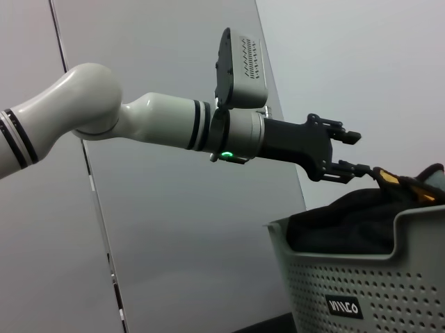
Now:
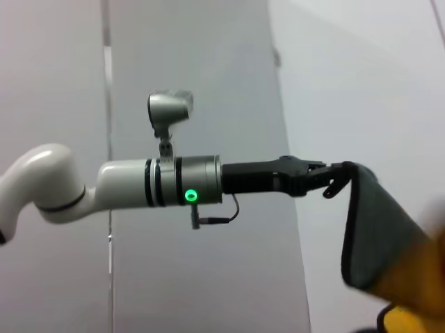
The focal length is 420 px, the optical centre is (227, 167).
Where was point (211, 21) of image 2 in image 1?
out of view
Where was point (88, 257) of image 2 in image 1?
[61, 169]
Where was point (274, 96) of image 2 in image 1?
out of view
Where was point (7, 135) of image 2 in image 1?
out of view
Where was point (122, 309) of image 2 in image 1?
[108, 215]
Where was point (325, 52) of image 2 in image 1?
out of view
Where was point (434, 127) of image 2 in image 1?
out of view
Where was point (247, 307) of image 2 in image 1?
[237, 198]
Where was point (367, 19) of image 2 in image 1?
out of view
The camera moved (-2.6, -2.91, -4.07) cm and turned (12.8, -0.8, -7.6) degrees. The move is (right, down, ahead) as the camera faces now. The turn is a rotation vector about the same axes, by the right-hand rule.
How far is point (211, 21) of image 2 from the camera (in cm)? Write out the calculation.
Match in image 1: out of view, so can't triangulate
Estimated depth ≈ 89.1 cm
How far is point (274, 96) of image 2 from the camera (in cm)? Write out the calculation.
Match in image 1: out of view, so can't triangulate
Estimated depth ≈ 91.8 cm
